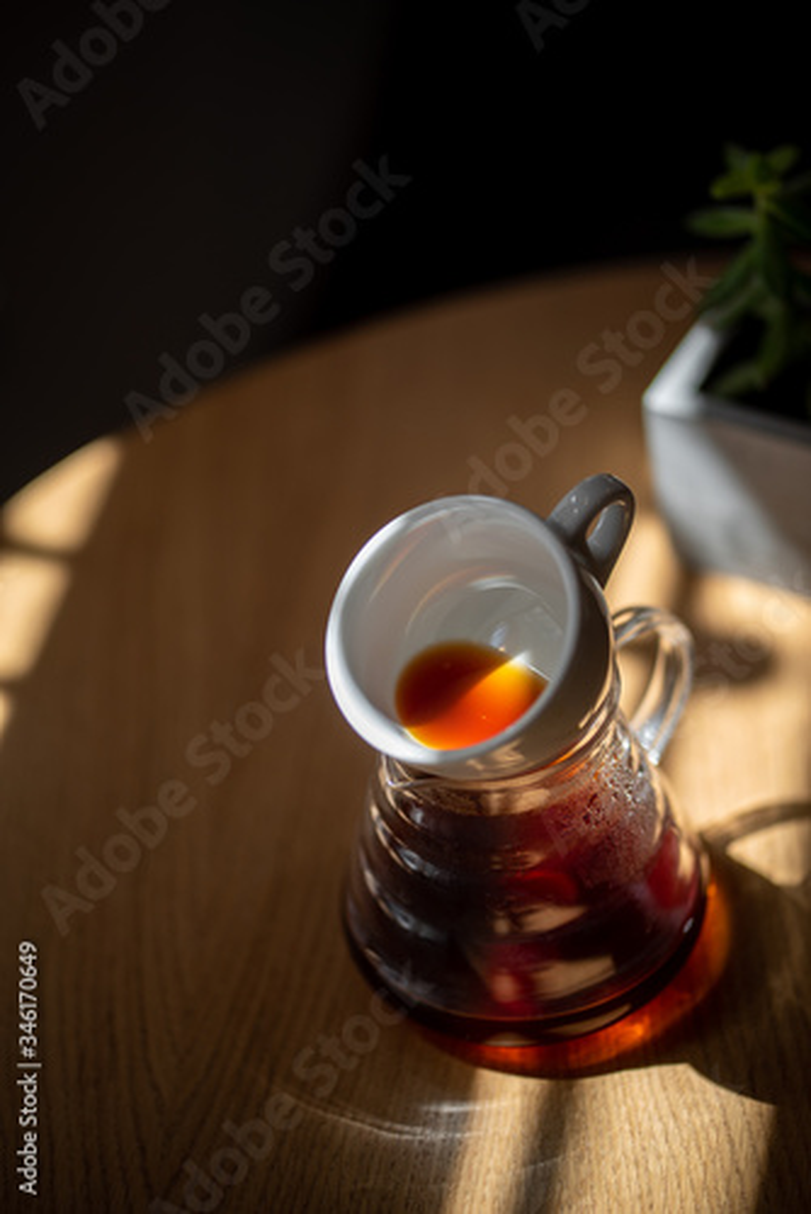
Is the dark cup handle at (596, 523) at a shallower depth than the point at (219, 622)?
Yes
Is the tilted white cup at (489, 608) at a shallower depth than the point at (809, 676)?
Yes
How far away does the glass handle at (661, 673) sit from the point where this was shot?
Roughly 67.4 centimeters.
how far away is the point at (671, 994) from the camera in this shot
64.2 centimeters, roughly.
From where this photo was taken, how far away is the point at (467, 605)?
61.1 centimeters, roughly.
